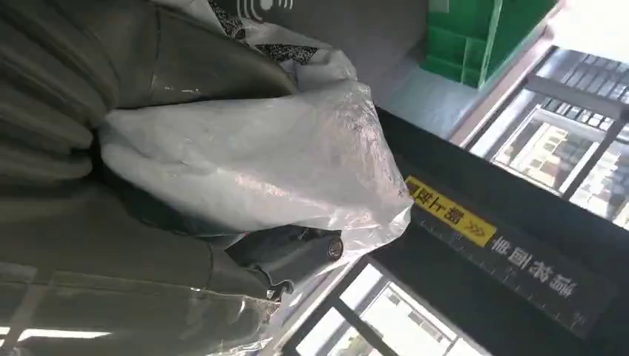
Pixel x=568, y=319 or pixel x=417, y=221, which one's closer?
pixel x=568, y=319
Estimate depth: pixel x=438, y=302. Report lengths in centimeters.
26.1 centimetres
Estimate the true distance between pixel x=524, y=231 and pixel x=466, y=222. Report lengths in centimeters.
4.5 centimetres
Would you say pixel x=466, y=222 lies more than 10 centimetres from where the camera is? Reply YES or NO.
YES
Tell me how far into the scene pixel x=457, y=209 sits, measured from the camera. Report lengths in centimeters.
29.5 centimetres
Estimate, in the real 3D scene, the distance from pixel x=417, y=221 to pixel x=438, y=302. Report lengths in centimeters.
7.3 centimetres
